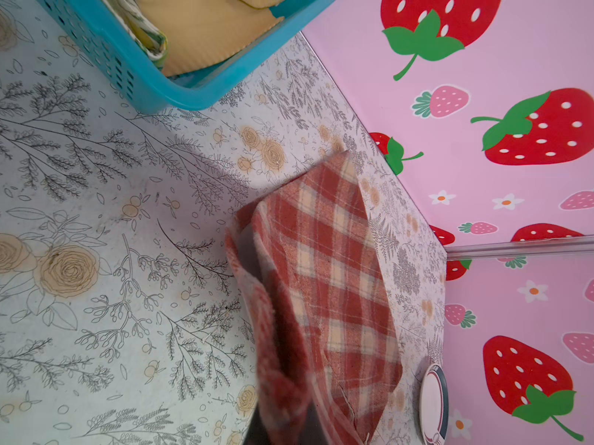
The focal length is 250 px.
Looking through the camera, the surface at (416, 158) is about 64.8 centimeters away.
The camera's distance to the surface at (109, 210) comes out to 21.8 centimeters.
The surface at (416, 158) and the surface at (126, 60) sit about 64.1 centimeters from each other.
